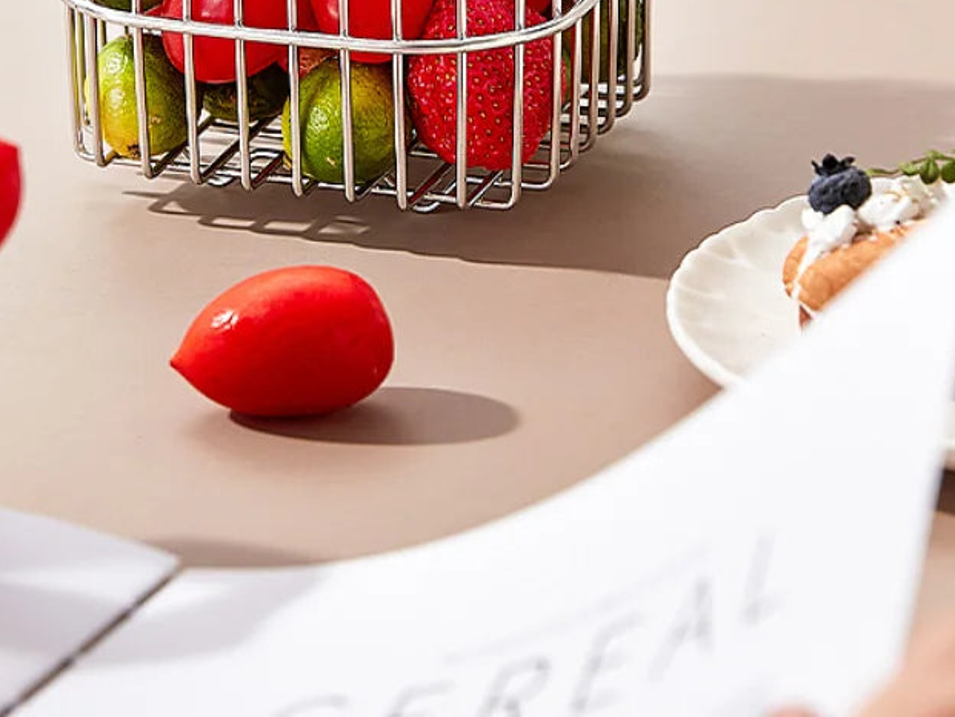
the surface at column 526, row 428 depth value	61.2 centimetres
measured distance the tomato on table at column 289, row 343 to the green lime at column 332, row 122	8.2 centimetres
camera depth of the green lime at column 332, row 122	68.3 centimetres
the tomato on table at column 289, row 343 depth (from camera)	61.2 centimetres
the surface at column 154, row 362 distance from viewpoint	63.7 centimetres
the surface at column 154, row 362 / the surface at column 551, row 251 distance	9.4 centimetres
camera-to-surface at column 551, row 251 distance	68.5 centimetres
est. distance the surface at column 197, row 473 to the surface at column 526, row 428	6.2 centimetres
